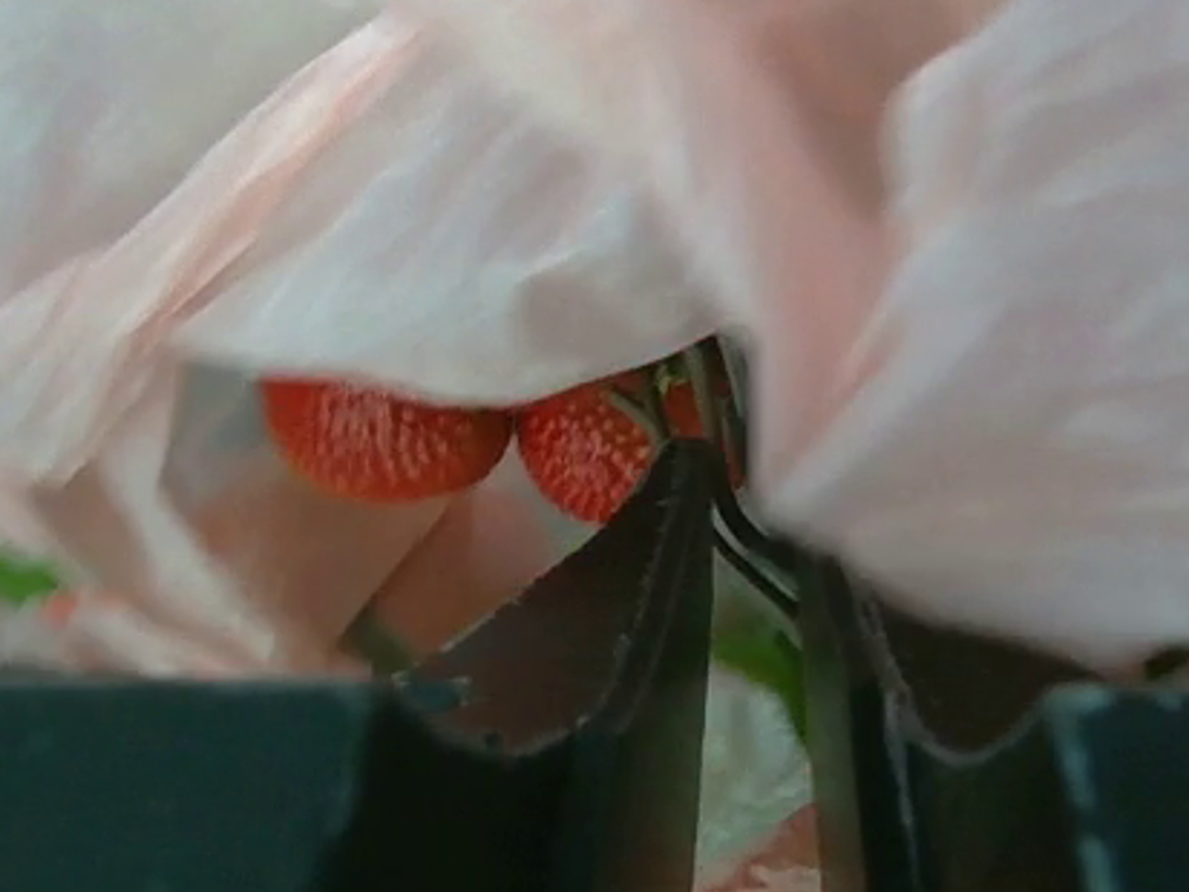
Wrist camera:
Query: Turning the picture 90 degrees clockwise into portrait, which half would hold the red strawberry seen at (x=387, y=450), the bottom or top?
Result: Top
Query: Which way should the wrist camera pan, left or right, to push the red strawberry seen at (x=387, y=450) out of the image soonest?
Result: Right
